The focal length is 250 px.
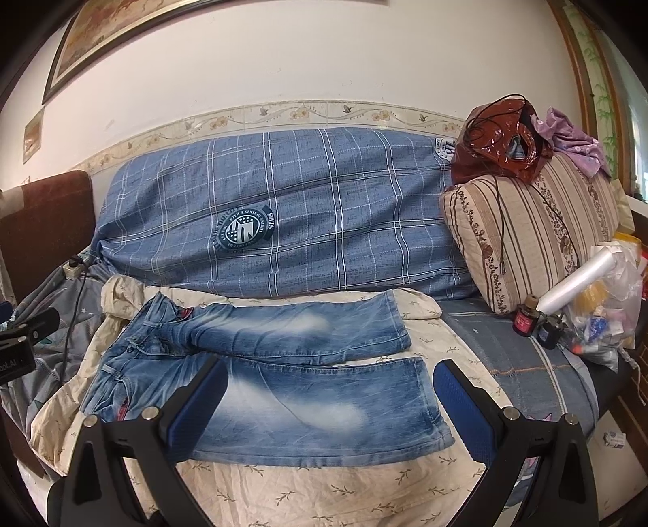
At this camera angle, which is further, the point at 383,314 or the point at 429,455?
the point at 383,314

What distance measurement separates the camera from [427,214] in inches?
24.34

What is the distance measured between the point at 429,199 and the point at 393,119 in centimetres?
42.7

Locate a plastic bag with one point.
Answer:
(600, 324)

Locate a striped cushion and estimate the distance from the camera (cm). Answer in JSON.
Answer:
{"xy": [535, 234], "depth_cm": 41.9}

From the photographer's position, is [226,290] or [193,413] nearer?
[193,413]

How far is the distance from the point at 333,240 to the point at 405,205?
213 millimetres

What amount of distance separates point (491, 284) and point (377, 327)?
0.28 meters

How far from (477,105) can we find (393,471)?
1.30 metres

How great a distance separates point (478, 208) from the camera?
43.6cm

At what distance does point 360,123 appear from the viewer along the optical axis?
30.48 inches

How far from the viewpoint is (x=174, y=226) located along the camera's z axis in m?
0.57

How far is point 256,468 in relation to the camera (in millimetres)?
240

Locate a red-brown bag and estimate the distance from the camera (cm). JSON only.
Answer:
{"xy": [498, 137], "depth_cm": 44.0}

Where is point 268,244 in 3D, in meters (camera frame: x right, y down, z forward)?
(-0.146, -0.101, 0.589)

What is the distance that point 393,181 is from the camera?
59.9 centimetres

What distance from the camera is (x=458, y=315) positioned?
1.714 feet

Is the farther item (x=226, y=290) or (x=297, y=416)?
(x=226, y=290)

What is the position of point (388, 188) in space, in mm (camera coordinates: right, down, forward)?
(155, -252, 598)

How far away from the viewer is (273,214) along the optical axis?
23.17 inches
